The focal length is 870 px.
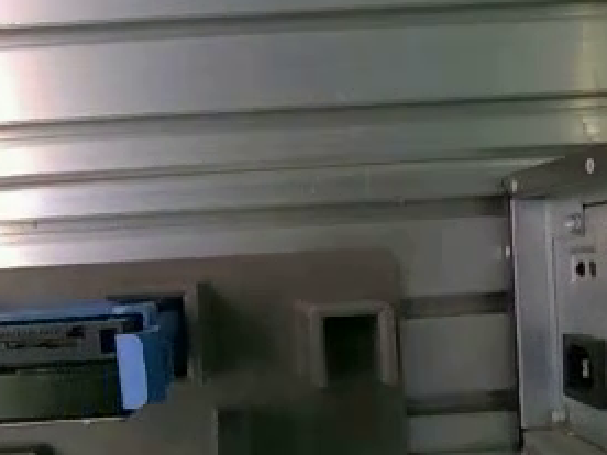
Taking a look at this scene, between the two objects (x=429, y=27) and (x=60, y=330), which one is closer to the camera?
(x=60, y=330)

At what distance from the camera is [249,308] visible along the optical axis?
34.5 centimetres

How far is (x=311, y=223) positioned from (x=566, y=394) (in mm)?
117

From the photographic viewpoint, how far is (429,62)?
362mm

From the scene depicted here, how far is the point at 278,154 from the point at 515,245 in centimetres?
10.1

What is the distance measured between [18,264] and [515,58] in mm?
220

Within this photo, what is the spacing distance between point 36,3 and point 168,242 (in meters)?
0.112

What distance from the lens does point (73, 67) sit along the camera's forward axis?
348mm

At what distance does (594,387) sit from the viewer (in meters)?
0.310

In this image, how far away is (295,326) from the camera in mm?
346

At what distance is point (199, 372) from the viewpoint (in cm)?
30.3

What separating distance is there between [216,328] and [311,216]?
59mm

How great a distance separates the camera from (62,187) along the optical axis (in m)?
0.346

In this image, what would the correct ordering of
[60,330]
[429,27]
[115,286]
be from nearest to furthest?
1. [60,330]
2. [115,286]
3. [429,27]

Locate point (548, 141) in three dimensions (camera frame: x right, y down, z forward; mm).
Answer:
(100, -35, 366)

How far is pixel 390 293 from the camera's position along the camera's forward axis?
353 mm

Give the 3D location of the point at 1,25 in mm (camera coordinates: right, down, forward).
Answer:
(-123, -83, 346)

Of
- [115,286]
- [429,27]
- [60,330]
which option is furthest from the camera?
[429,27]

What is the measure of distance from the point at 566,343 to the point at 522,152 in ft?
0.266

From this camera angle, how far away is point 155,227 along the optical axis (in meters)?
0.349

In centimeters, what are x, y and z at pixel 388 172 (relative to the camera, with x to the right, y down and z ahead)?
(3.4, -2.2, 35.9)

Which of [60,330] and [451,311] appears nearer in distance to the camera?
[60,330]
